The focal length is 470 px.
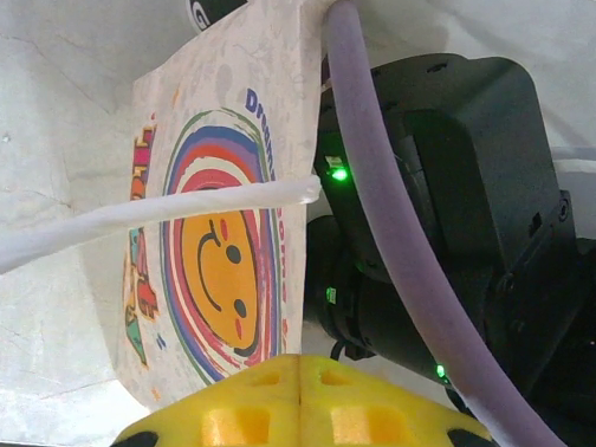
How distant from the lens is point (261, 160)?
12.7cm

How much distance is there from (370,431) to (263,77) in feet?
0.290

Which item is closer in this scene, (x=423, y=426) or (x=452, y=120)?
(x=423, y=426)

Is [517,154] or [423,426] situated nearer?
[423,426]

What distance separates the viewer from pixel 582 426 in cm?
12.5

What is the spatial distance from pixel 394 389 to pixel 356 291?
0.126m

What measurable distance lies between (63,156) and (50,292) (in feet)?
0.289

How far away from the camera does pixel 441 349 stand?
0.080m

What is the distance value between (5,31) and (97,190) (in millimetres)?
109

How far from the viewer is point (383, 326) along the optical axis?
18.8 centimetres

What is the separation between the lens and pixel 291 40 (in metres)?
0.107

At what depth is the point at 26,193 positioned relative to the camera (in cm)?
28.5

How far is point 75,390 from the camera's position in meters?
0.314

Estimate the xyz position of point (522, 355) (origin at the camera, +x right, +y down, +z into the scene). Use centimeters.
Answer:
(7.0, 4.1, 14.5)

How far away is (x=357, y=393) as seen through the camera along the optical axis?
75 millimetres

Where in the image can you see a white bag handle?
(102, 231)

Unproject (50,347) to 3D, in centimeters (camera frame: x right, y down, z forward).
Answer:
(-16.1, 8.0, 30.2)

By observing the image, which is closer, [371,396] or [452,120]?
[371,396]
